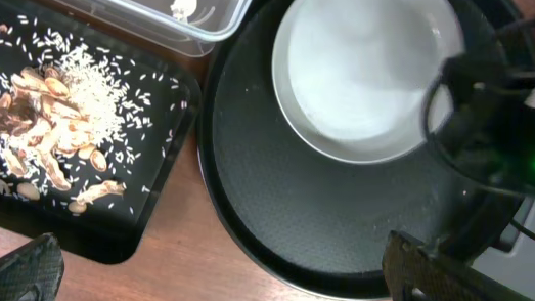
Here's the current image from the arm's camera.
Q1. Tell me the sideways offset of the shallow black tray @ (98,234) relative to the end effector. Roughly is fine. Answer in a sentence.
A1. The left/right gap between the gripper fingers and the shallow black tray @ (98,234) measures 125 mm left.

Q2. Ignoring left-right and up-down, how far ahead of the fingers along the approach axis is the shallow black tray @ (98,234)? Roughly is fine. Answer in a sentence.
A2. The approach-axis offset between the TCP and the shallow black tray @ (98,234) is 175 mm.

